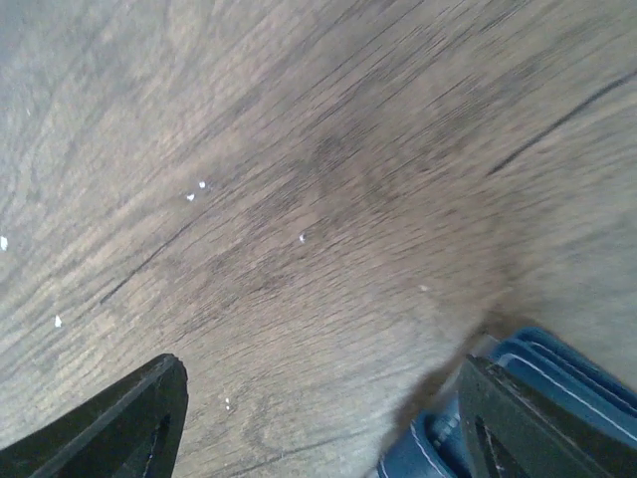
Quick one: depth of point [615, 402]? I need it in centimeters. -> Maybe 10.6 cm.
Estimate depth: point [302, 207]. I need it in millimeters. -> 146 mm.
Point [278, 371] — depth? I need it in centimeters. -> Around 15.5 cm.
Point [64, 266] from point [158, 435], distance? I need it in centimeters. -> Around 16.7 cm, point to point.
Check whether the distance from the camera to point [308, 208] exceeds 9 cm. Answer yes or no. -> yes
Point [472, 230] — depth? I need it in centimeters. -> 12.1 cm.
